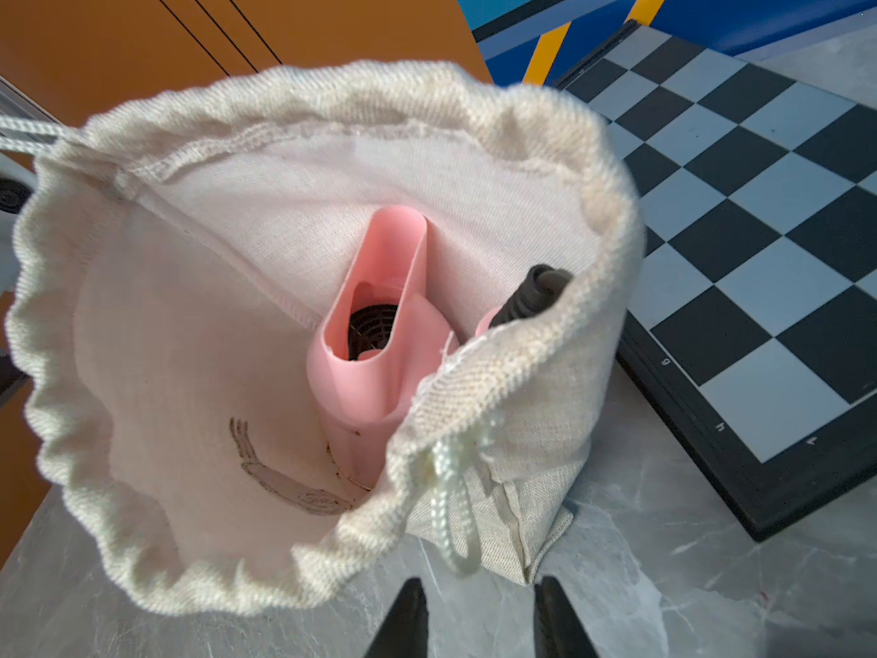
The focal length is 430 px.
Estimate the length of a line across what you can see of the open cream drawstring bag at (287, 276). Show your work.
True span ≈ 10.7 cm
Edges: (265, 72), (322, 601)
Span in pixels = √((322 − 265)² + (601 − 72)²) = 532 px
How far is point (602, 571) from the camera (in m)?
0.21
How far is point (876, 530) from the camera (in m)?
0.17
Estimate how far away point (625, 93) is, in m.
0.30
